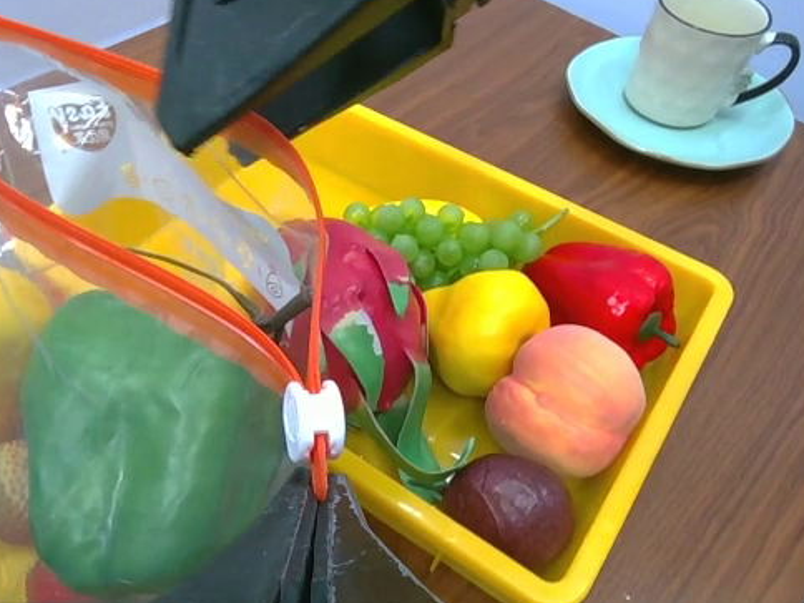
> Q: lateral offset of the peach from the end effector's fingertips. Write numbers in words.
Four inches right.
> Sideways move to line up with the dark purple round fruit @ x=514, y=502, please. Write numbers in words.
Three inches right.
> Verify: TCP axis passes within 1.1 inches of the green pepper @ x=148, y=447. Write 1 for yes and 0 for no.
0
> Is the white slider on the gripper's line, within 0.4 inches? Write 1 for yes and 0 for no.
0
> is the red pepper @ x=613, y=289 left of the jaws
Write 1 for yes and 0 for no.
0
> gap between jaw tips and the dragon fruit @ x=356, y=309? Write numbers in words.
Seven inches.
